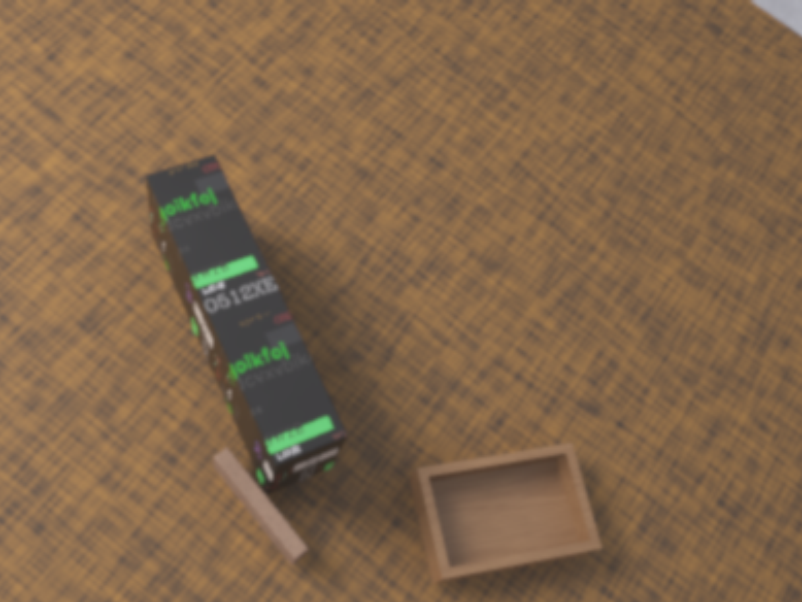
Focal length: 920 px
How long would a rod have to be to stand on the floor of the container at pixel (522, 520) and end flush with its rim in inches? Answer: 0.9 inches
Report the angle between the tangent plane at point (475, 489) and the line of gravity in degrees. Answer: 90°
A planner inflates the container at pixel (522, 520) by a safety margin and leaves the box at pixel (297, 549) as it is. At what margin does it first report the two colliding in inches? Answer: 3.8 inches
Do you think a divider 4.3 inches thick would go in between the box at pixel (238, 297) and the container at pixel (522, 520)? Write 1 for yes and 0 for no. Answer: 0
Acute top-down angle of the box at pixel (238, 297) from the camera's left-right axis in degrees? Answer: 64°
